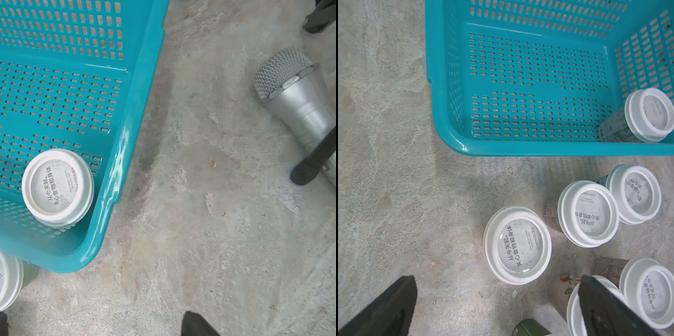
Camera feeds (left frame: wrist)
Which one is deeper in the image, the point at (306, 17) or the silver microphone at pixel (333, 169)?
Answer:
the point at (306, 17)
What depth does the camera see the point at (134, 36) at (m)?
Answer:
approximately 0.271 m
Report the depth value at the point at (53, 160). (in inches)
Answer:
approximately 8.3 in
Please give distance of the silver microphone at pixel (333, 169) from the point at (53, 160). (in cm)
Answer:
approximately 26.3 cm
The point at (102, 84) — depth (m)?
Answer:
approximately 0.309 m
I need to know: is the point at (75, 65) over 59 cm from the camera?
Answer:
no
